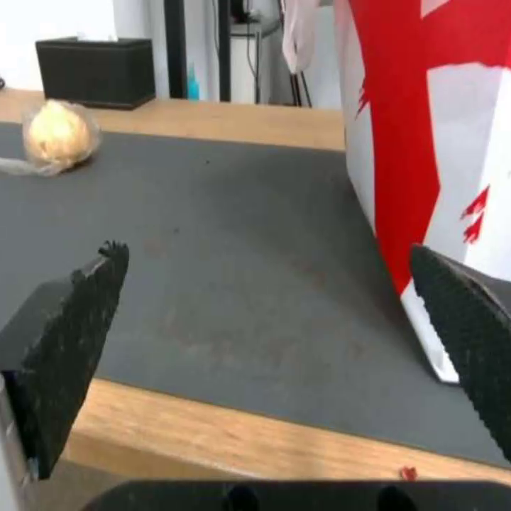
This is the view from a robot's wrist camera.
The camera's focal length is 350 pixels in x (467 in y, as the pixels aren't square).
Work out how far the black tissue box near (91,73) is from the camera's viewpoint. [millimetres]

Approx. 695 mm

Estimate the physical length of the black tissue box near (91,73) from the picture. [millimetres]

Approx. 228 mm

